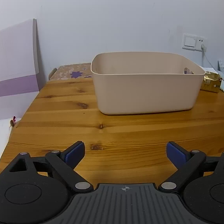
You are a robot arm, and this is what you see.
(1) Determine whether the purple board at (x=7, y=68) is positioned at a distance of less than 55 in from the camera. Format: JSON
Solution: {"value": true}
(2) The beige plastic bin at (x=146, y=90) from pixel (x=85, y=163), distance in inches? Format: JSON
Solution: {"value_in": 8.0}
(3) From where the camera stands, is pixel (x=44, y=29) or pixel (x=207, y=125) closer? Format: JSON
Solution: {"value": "pixel (x=207, y=125)"}
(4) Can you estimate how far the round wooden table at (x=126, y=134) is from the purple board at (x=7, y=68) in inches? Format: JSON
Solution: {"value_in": 29.4}
